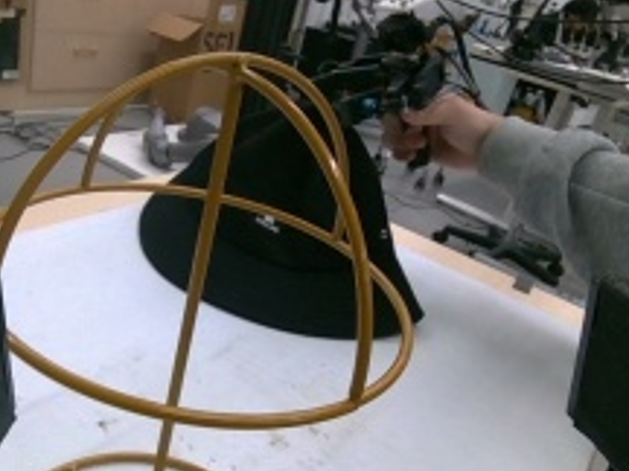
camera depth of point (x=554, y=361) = 641 mm.
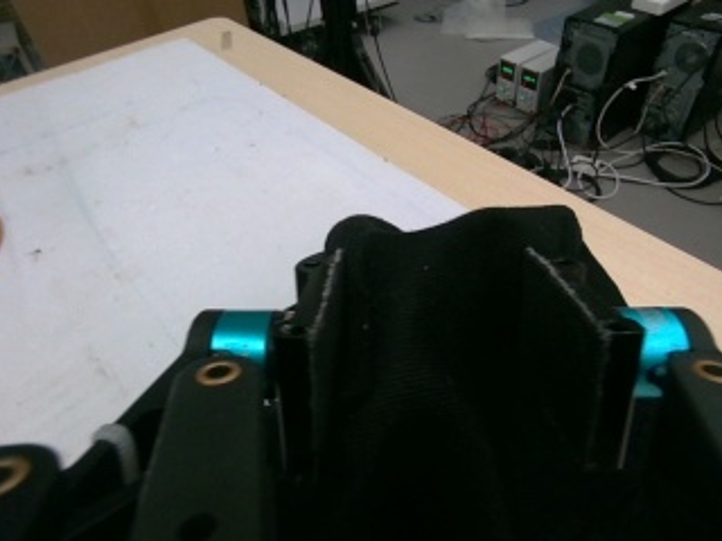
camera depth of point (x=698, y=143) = 1500 mm.
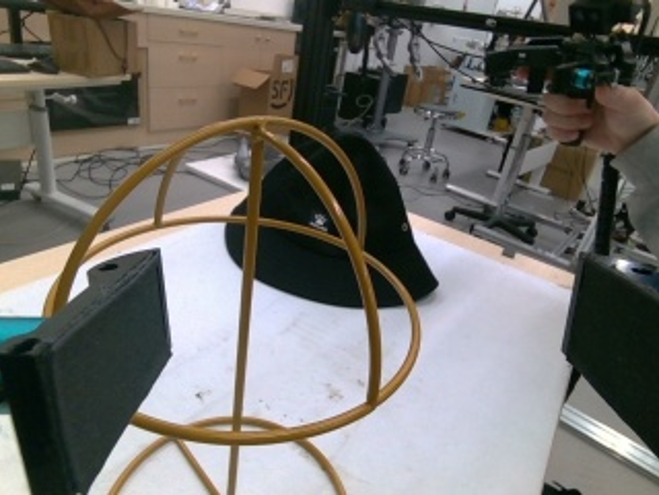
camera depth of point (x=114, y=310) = 70 mm.
